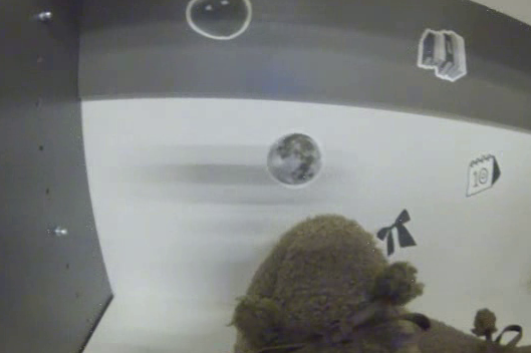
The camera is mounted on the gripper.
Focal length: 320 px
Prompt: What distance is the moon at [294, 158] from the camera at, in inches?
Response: 9.0 inches

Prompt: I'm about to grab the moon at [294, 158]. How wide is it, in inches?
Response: 1.6 inches

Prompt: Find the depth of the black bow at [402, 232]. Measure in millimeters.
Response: 252 millimeters

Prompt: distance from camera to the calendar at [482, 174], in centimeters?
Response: 22.6 centimeters

